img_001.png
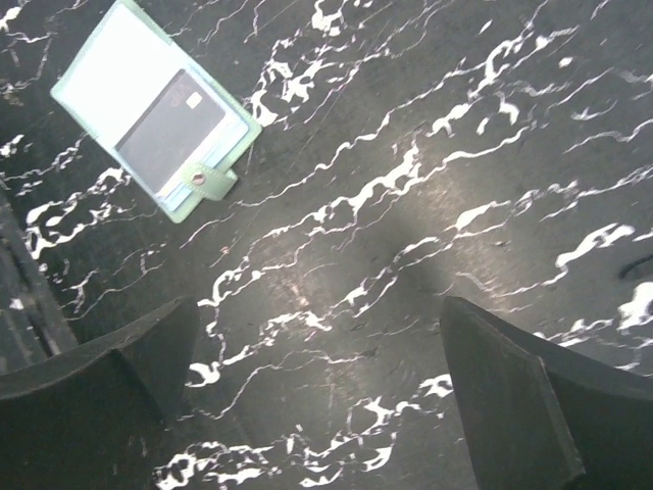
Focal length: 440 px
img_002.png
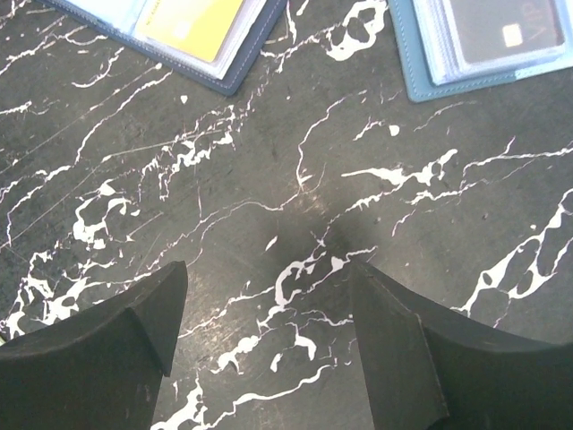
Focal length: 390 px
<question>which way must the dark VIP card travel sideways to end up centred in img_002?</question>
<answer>left</answer>
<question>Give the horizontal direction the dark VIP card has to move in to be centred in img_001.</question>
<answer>right</answer>
